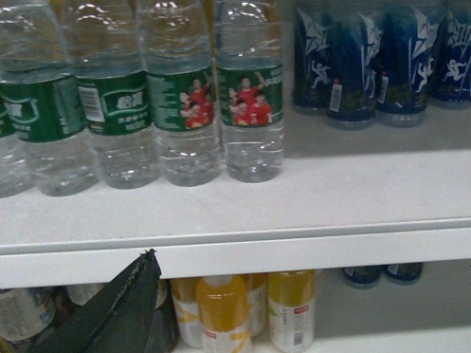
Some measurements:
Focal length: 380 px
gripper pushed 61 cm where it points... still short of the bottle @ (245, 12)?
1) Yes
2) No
2
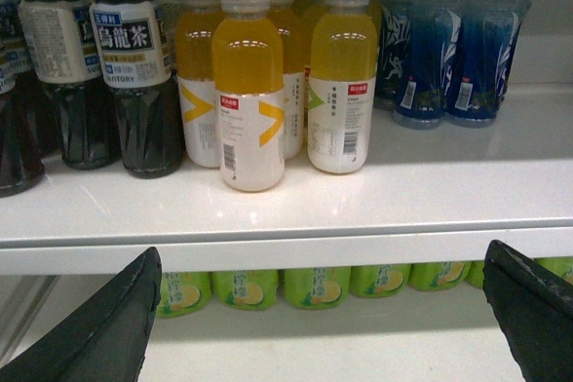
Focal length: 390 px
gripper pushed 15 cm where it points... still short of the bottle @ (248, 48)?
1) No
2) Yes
2
